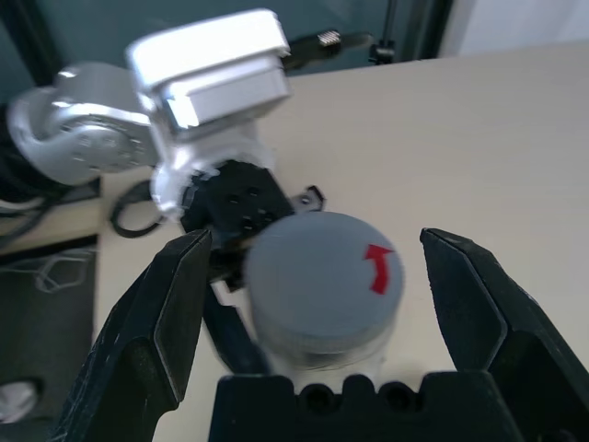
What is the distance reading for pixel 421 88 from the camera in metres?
0.696

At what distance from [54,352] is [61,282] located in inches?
11.62

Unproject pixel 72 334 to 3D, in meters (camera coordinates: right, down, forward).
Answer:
(-0.713, 0.379, 1.187)

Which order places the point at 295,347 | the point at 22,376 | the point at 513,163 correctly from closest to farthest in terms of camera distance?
the point at 295,347
the point at 513,163
the point at 22,376

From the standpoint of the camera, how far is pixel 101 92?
0.223 m

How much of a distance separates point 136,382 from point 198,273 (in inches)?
1.51

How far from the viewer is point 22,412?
1.012m

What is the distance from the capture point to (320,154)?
53.7 cm

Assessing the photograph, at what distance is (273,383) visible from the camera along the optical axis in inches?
2.45

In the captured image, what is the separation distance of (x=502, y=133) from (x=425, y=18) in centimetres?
128.5

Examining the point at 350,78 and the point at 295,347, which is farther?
the point at 350,78

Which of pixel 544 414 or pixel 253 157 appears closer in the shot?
pixel 544 414

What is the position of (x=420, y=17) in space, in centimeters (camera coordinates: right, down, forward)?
(60.3, -92.6, 163.3)

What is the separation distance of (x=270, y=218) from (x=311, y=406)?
0.106m

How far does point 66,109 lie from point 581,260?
496mm

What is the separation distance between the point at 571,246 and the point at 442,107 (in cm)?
33.6

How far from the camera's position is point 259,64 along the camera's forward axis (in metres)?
0.147

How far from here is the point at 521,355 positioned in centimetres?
7.6

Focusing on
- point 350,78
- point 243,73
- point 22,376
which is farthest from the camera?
point 22,376

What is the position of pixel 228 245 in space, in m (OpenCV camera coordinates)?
(-0.025, 0.011, 0.156)

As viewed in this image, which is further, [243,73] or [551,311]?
[551,311]

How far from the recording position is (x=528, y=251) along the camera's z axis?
15.60 inches

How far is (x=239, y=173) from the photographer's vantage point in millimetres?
180
